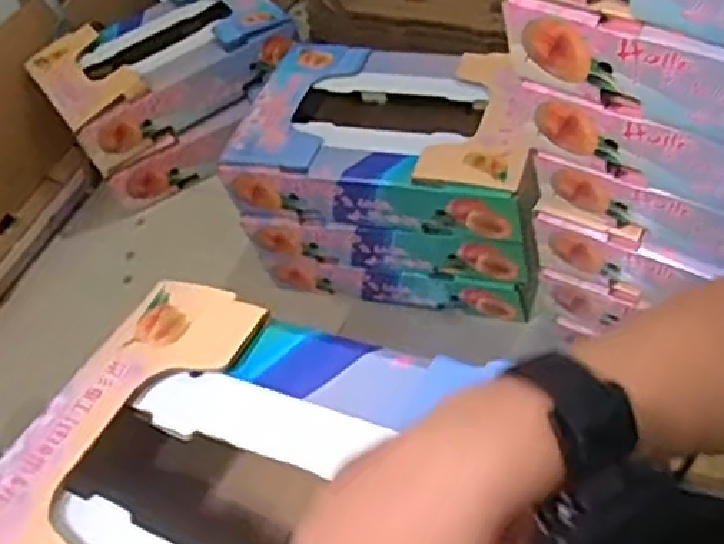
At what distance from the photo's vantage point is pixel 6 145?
153.4cm

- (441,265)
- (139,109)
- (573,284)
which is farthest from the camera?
(139,109)

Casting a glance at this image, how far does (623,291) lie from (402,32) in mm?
898

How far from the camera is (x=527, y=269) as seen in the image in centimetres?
108.8

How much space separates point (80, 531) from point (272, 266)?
0.75 metres

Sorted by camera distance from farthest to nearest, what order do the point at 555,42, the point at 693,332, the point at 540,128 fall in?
the point at 540,128
the point at 555,42
the point at 693,332

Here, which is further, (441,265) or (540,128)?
(441,265)

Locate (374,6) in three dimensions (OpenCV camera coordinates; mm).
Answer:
(25, -514, 1617)

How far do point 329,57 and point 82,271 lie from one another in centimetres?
59.0

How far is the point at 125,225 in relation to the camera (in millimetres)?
1514

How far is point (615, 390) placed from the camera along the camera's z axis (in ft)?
1.12

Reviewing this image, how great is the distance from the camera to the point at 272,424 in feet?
1.78

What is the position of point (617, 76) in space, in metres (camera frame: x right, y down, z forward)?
(0.214, -0.164, 0.675)

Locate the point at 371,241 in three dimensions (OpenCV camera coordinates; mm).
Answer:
(15, -42, 1129)

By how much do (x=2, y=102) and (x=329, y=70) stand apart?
658mm

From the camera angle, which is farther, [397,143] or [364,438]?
[397,143]

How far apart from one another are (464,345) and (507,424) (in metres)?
0.95

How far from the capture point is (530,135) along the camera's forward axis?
818mm

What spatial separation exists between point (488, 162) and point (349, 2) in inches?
31.28

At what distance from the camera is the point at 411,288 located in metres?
1.21

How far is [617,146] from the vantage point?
0.76 meters

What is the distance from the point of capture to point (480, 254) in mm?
1090

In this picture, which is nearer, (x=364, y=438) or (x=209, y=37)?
(x=364, y=438)
